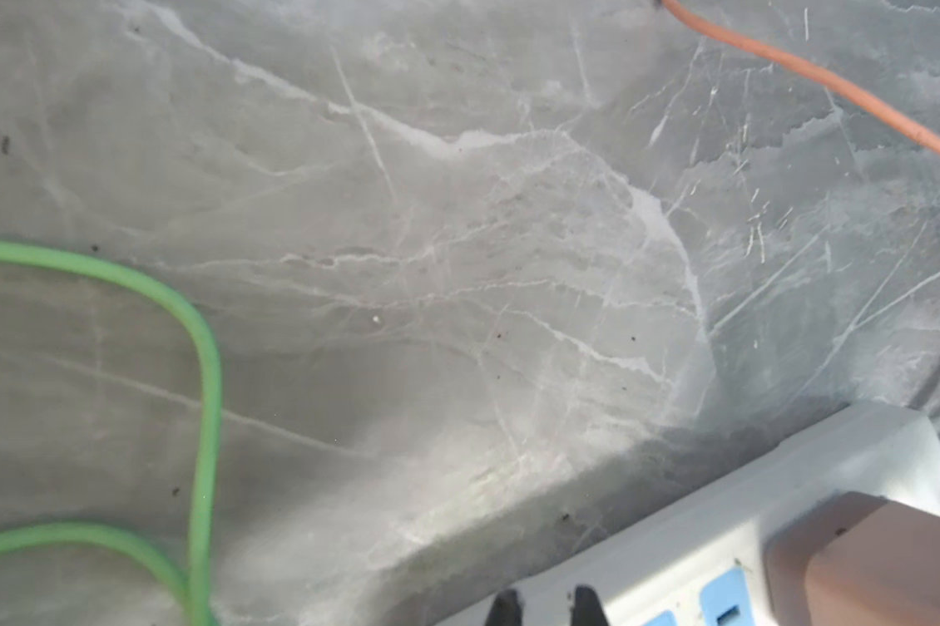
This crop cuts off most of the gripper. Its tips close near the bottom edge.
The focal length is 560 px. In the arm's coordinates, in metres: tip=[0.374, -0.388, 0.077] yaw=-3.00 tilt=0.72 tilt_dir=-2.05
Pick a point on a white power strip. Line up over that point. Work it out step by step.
White power strip: pixel (675, 576)
Going straight down, the gripper lands at: (451, 526)
Error right in the picture ≈ 0.050 m
Error up in the picture ≈ -0.011 m
Picture right, in the arm's axes = (cos(yaw), sin(yaw)) = (cos(-3.00), sin(-3.00)) = (-0.990, -0.141)
Picture up, in the arm's axes = (-sin(yaw), cos(yaw)) = (0.141, -0.990)
Move = error right · picture right + error up · picture up = 0.050 · (-0.990, -0.141) + (-0.011) · (0.141, -0.990) = (-0.051, 0.004) m
Goal = tip + move = (0.374, -0.388) + (-0.051, 0.004) = (0.323, -0.384) m
Distance to move = √((-0.051)² + 0.004²) = 0.051 m
Lined up to begin with (within 0.02 m)? 0.051 ≥ 0.02, so no
